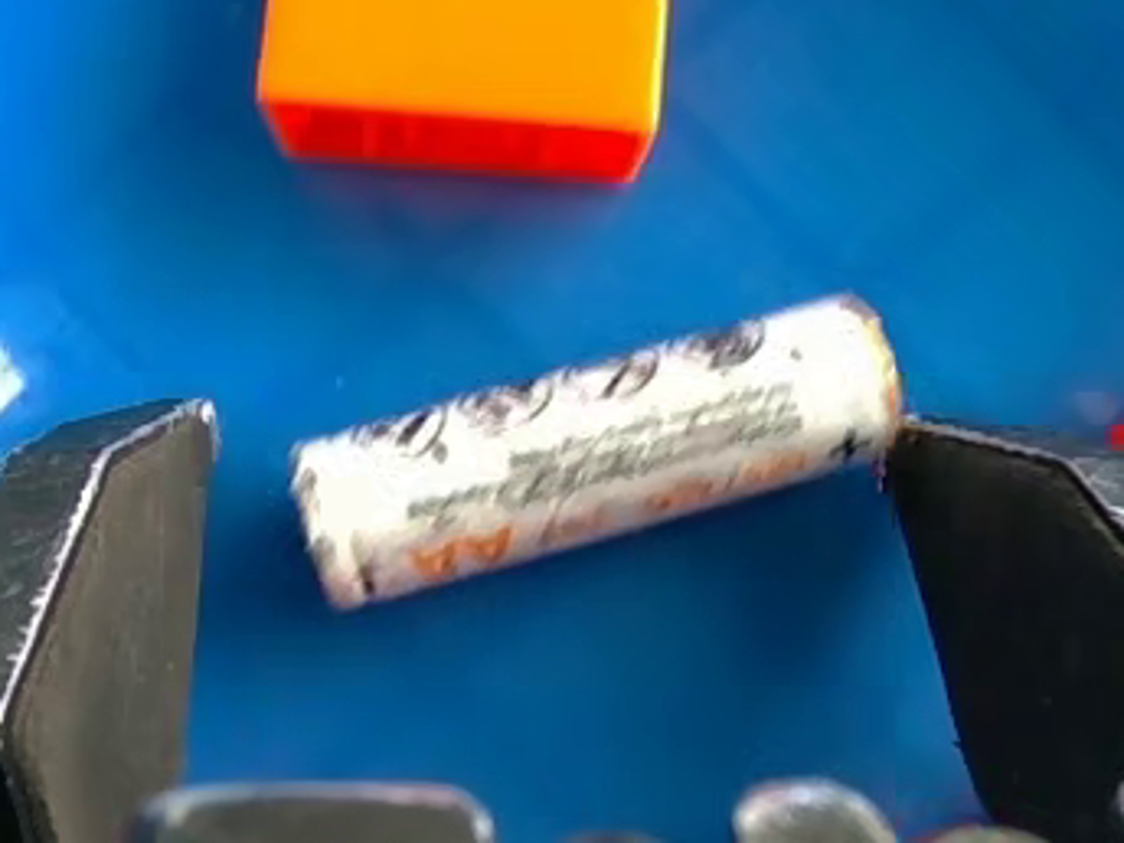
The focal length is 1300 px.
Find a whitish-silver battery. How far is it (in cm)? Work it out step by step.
Position in the image: (593, 452)
Opposite edges: (306, 530), (895, 369)
Span in the image = √((895 - 306)² + (530 - 369)²) = 611 px
Actual span ≈ 4.7 cm
Depth = focal length · actual span / span in the image = 1300 · 4.7 / 611 = 10.0 cm
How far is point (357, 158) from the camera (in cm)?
11.3
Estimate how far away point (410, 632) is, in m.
0.111
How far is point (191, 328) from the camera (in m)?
0.115
